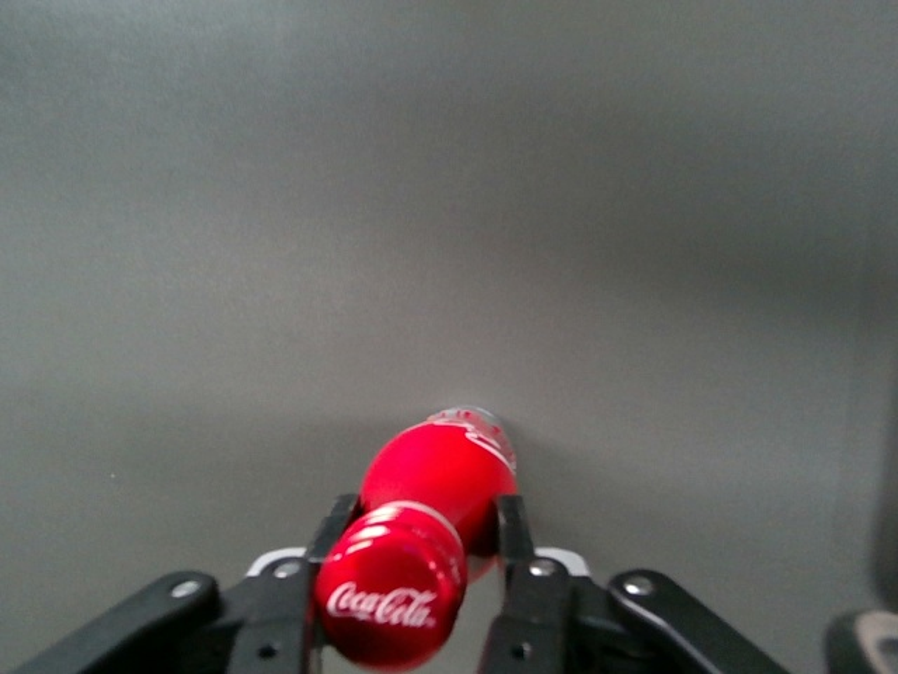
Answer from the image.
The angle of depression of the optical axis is 85°.
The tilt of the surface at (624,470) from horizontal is 0°.
